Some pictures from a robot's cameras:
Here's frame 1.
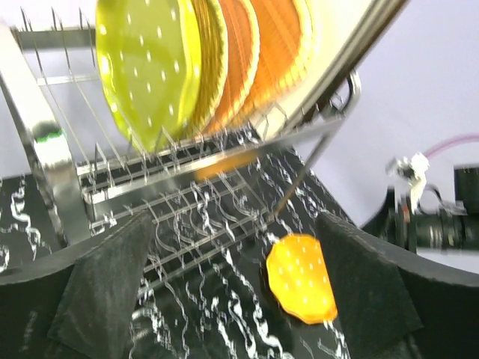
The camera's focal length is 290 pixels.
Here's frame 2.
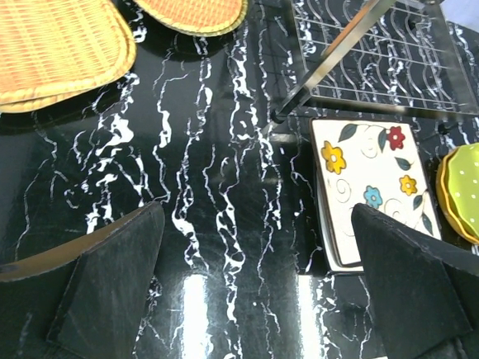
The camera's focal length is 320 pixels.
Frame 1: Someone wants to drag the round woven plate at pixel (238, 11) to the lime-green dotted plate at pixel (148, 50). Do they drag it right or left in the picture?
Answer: left
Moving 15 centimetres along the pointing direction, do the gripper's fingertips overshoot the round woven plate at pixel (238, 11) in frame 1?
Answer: No.
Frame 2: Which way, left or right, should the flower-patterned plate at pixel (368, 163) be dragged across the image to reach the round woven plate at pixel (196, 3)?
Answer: left
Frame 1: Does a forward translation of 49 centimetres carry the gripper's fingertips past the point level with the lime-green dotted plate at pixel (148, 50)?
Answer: Yes.
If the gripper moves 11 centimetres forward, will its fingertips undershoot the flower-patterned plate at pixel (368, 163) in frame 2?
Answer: Yes.
